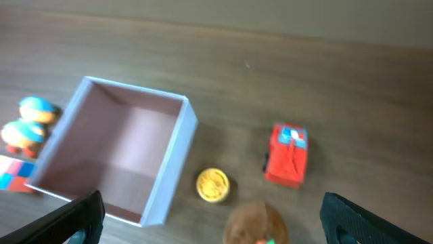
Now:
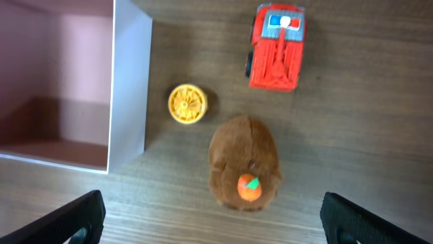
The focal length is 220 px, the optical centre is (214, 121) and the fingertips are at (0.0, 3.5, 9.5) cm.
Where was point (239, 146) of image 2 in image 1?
[257, 220]
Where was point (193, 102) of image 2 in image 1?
[218, 183]
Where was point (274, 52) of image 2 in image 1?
[286, 153]
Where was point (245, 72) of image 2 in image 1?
[262, 167]
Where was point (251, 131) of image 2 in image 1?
[266, 211]
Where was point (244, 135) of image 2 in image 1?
[261, 213]
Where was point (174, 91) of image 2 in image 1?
[204, 172]
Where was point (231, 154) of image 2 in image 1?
[250, 225]
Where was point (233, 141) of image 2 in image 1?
[252, 216]
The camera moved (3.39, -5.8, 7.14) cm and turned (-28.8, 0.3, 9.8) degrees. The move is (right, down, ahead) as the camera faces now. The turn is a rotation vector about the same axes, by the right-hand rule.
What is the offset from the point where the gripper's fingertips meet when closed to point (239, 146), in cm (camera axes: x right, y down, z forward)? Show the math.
In image 1: (257, 220)
Lens distortion: small
With the camera's turn undone = (257, 220) rotated by (28.8, -0.3, -9.8) degrees = (258, 96)
Shift in y = 96 - 146 = -50 px
Pixels from centre = 96 - 121 = -25 px
Depth = (focal length * move down - pixels from centre * move ahead) / shift = (220 * (-5.8) - (-25) * 7.14) / (-50) = (-1276 - (-178.5)) / (-50) = -1097.5 / (-50) = 21.9 cm
Right of the camera = (x - centre x) * depth / focal length = (239 - 214) * 21.9 / 220 = 2.5 cm
Down from the camera = (y - centre y) * depth / focal length = (146 - 121) * 21.9 / 220 = 2.5 cm
Offset = (right, down, depth) - fingertips = (2.5, 2.5, 21.9) - (0.0, 3.5, 9.5) = (2.5, -1.0, 12.4) cm
If I closed now, would that point be between the fingertips? no
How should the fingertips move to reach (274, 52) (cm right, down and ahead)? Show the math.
In image 1: (286, 153)
Lens distortion: small
With the camera's turn undone = (286, 153) rotated by (28.8, -0.3, -9.8) degrees = (284, 25)
Shift in y = 25 - 52 = -27 px
Pixels from centre = 25 - 121 = -96 px
Depth = (focal length * move down - pixels from centre * move ahead) / shift = (220 * (-5.8) - (-96) * 7.14) / (-27) = (-1276 - (-685.44)) / (-27) = -590.56 / (-27) = 21.9 cm
Right of the camera = (x - centre x) * depth / focal length = (274 - 214) * 21.9 / 220 = 6.0 cm
Down from the camera = (y - centre y) * depth / focal length = (52 - 121) * 21.9 / 220 = -6.9 cm
Offset = (right, down, depth) - fingertips = (6.0, -6.9, 21.9) - (0.0, 3.5, 9.5) = (6.0, -10.4, 12.4) cm
If I closed now, would that point be between the fingertips? no
